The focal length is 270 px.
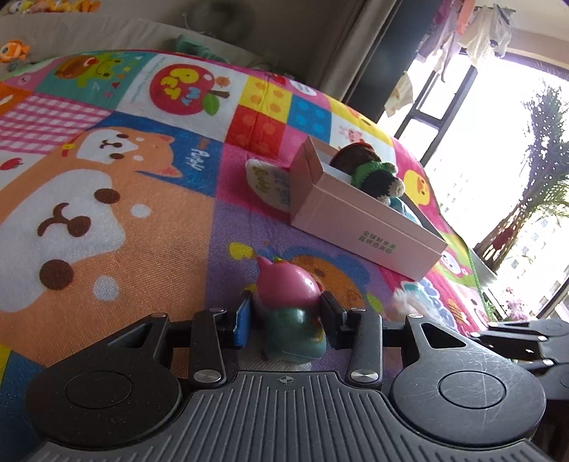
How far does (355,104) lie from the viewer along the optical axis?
40.06 inches

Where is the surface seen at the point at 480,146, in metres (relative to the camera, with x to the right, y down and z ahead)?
(1.898, -0.863, 1.979)

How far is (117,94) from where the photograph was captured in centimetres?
33.6

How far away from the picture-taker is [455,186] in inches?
88.33

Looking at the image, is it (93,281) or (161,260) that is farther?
(161,260)

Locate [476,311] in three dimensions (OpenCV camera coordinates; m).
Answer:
(0.340, 0.138, 0.370)

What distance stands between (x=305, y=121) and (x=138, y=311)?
47.9cm

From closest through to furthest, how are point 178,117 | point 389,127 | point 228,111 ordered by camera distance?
point 178,117, point 228,111, point 389,127

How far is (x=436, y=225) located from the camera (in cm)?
61.2

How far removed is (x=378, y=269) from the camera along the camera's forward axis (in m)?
0.30

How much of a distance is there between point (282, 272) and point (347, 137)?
0.49 m

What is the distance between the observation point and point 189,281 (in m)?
0.16

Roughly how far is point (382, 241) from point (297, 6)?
1.36 m

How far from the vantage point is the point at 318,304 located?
135 millimetres

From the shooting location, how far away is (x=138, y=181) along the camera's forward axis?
0.21 m

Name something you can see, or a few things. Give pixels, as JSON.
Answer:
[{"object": "potted plant", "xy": [544, 185]}]

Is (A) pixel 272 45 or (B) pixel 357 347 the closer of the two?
(B) pixel 357 347

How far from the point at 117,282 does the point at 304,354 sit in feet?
0.37
